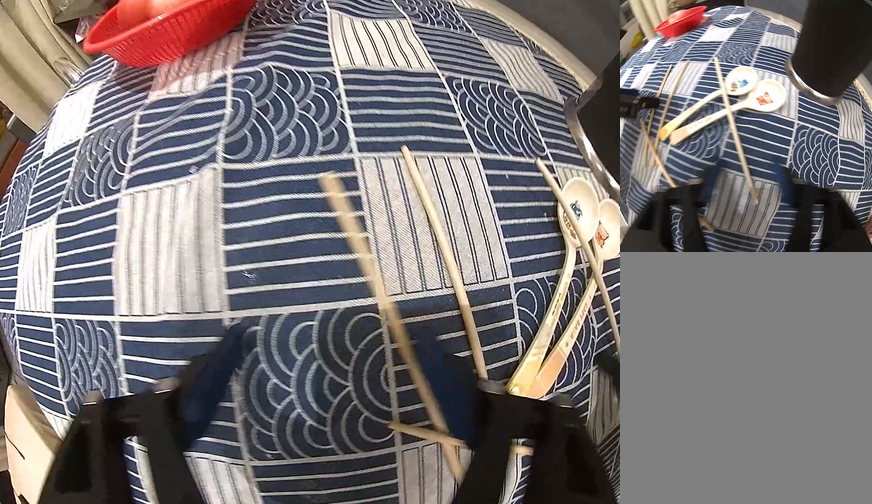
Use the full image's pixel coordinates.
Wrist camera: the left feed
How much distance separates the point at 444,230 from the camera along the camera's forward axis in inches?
4.97

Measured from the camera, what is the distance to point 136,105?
16.1cm

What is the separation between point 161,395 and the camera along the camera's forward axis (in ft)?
0.225

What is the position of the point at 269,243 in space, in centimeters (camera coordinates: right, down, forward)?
(-1.9, -0.4, 12.9)

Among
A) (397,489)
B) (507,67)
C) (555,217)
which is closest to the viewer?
(397,489)

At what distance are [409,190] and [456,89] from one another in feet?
0.315

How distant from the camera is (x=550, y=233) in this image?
0.121 m

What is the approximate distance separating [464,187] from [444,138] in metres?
0.033

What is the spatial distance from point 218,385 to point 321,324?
0.173 ft

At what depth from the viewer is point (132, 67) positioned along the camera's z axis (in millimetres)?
163

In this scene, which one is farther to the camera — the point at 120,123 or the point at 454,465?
the point at 120,123

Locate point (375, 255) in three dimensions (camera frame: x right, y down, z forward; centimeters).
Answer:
(3.0, 0.1, 12.5)

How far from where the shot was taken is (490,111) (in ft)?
0.470

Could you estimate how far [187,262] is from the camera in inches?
5.11

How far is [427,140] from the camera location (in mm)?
138

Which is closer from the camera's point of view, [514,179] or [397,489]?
[397,489]

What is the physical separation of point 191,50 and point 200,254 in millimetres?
171
